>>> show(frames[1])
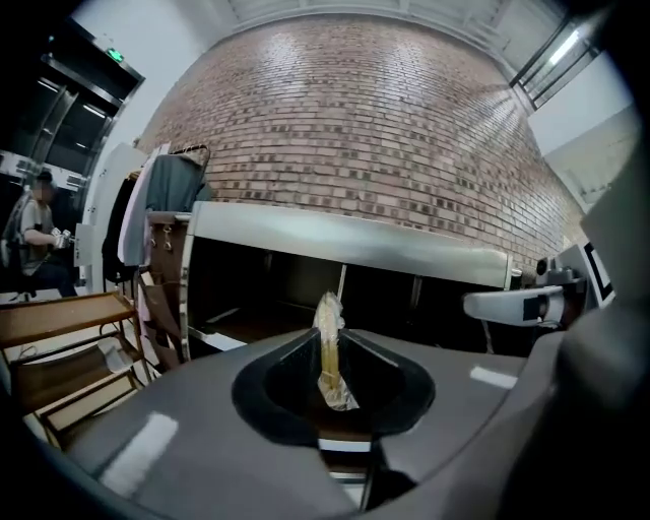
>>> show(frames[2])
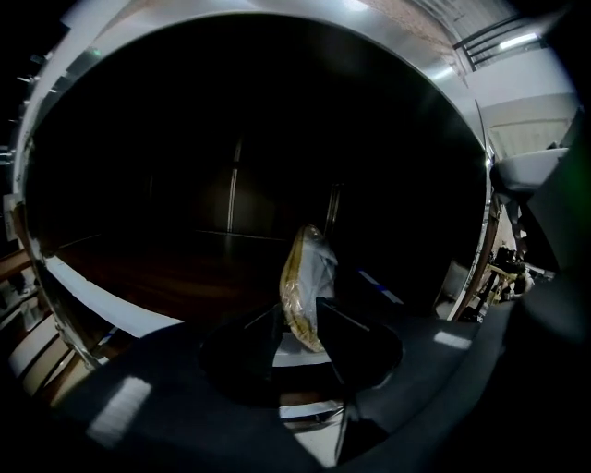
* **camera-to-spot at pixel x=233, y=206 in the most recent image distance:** 44.5 cm
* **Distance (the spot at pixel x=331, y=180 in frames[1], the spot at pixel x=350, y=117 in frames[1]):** 49.6 cm
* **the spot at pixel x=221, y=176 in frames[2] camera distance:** 41.9 cm
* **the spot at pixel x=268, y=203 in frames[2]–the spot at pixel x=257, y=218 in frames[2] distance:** 6.4 cm
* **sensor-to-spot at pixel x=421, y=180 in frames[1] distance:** 74.1 cm
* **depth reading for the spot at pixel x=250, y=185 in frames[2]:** 44.2 cm
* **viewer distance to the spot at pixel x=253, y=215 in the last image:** 46.4 cm
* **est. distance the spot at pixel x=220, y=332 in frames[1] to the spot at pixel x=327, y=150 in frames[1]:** 97.1 cm
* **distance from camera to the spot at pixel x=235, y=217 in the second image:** 45.4 cm
